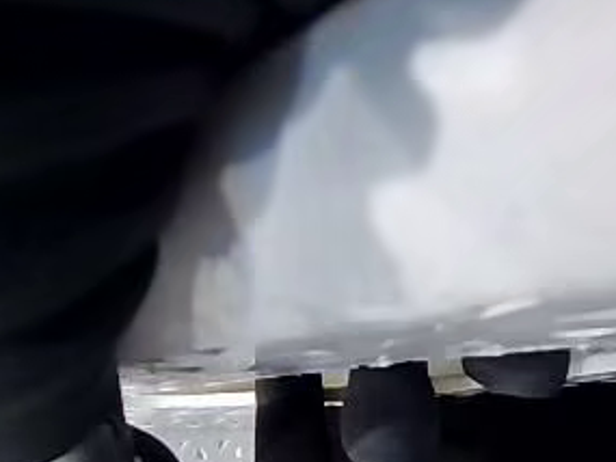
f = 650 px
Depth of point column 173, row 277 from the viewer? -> 7.0 centimetres from the camera.
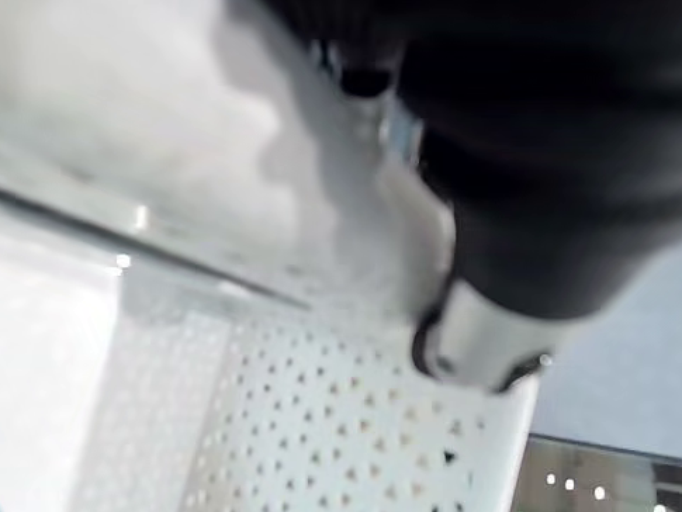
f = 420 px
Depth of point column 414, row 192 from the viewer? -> 8.0 centimetres from the camera.
